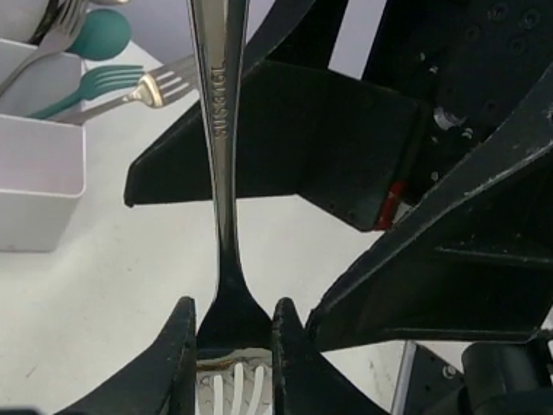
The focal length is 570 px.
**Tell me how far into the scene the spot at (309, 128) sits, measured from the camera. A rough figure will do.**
215 millimetres.

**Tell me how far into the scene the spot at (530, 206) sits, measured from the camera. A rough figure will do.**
160 millimetres.

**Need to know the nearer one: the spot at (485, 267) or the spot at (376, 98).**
The spot at (485, 267).

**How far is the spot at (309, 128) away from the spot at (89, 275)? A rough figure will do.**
288 millimetres.

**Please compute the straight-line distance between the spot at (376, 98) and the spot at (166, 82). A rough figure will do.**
239 millimetres.

